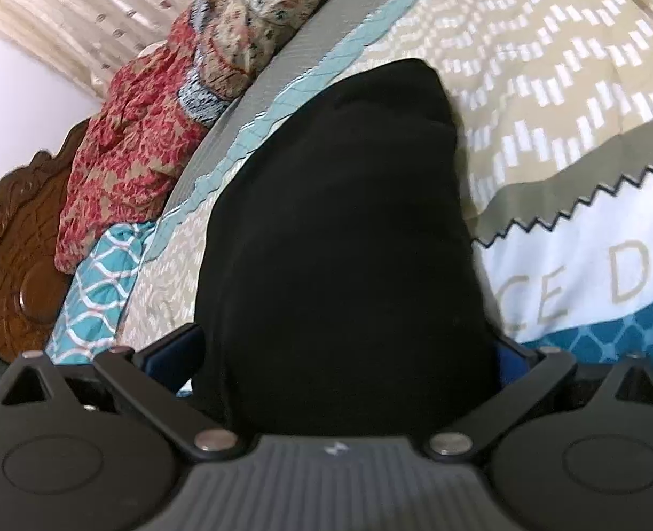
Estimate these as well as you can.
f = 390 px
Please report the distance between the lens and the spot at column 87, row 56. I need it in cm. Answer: 124.1 cm
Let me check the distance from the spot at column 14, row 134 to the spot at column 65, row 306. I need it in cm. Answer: 78.4 cm
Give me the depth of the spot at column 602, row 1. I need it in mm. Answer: 125 mm
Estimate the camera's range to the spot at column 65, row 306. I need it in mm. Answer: 915 mm
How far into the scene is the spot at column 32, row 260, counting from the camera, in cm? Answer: 97.3 cm
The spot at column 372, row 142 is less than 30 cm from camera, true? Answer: yes
